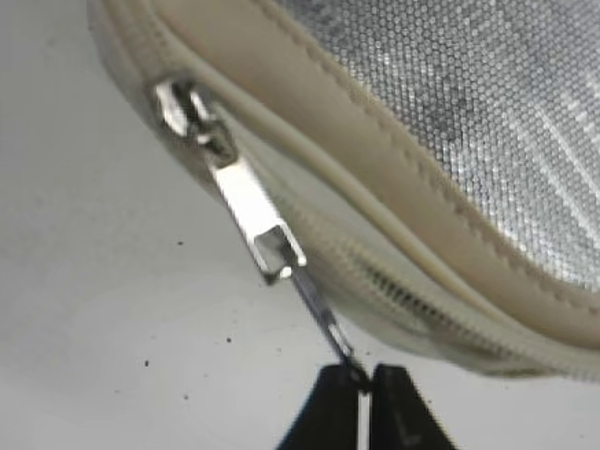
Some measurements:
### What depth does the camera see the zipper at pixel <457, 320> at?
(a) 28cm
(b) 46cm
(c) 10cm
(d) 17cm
(c) 10cm

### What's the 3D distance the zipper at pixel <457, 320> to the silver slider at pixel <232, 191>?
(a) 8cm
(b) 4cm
(b) 4cm

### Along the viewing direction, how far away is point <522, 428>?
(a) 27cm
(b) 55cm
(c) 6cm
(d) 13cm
(a) 27cm

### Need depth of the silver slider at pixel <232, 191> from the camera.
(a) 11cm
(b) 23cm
(a) 11cm

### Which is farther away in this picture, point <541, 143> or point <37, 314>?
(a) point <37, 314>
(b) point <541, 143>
(a) point <37, 314>

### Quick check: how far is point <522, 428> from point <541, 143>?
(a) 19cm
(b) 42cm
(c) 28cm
(a) 19cm

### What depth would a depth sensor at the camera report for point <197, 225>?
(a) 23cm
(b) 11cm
(a) 23cm

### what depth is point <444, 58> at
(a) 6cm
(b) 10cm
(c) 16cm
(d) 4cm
(b) 10cm

